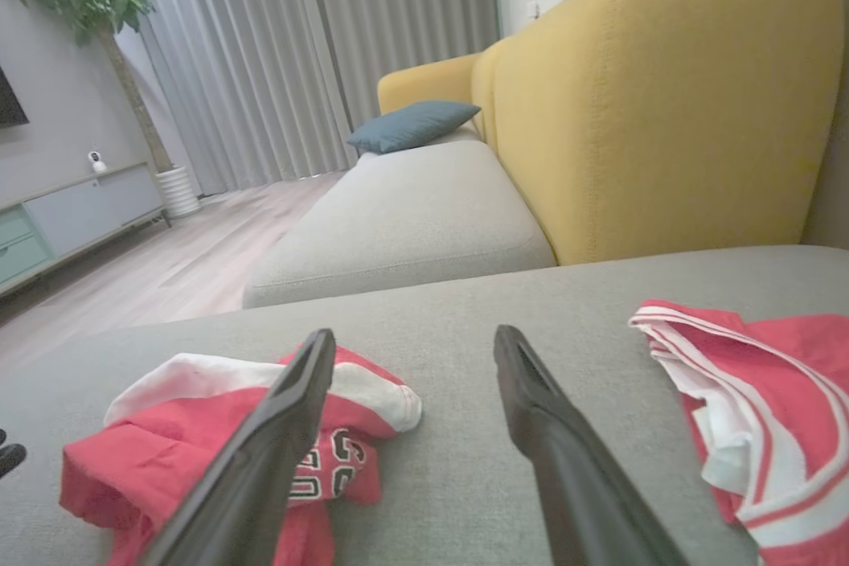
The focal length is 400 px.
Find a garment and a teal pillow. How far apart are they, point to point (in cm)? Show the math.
Garment: pixel (104, 469), depth ≈ 18.4 cm
Teal pillow: pixel (412, 125), depth ≈ 161.9 cm
Difference across the image ≈ 84.6 cm
Depth difference = 161.9 − 18.4 = 143.5 cm
Straight-line distance = √(difference across the image² + depth difference²) = √(84.6² + 143.5²) = 166.6 cm
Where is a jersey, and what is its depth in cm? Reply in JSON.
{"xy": [794, 397], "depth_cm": 19.5}
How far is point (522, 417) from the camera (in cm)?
8.2
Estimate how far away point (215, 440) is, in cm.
19.6
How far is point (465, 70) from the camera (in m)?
2.492
